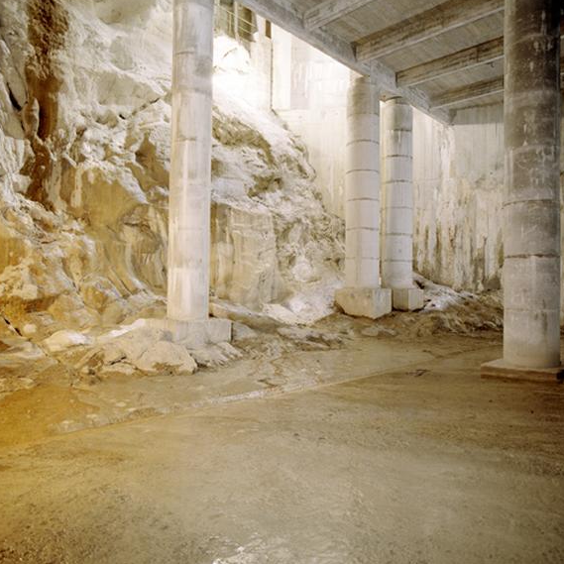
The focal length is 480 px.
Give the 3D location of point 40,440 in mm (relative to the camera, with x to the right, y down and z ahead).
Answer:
(-2110, 1383, 4224)

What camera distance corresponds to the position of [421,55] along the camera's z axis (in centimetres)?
1306

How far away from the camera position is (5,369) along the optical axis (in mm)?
6876

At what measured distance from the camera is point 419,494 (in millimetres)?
3070

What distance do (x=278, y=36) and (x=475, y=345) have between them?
45.3ft

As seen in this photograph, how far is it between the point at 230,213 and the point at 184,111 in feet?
12.1

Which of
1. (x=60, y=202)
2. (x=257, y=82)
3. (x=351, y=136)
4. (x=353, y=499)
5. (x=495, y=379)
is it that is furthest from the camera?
(x=257, y=82)

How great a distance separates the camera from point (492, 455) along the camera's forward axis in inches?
149

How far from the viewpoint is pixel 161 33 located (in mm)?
14947

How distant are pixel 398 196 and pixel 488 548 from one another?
13.0m

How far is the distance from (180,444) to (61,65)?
10.7 meters

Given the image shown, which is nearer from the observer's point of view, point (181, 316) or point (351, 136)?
point (181, 316)

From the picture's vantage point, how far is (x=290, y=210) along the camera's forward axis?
1517 centimetres

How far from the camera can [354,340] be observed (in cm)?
1104

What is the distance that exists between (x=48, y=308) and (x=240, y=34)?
1287cm

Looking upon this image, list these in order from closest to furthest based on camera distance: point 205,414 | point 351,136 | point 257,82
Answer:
1. point 205,414
2. point 351,136
3. point 257,82

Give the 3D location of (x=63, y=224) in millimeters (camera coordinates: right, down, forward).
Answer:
(-4834, -1277, 10673)

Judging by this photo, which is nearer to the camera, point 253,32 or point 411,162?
point 411,162

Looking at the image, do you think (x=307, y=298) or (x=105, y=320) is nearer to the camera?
(x=105, y=320)

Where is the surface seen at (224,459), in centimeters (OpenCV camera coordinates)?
(-44, 136, 371)

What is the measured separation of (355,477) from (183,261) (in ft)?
20.6

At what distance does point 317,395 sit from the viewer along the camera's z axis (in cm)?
594

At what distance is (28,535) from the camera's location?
2611mm
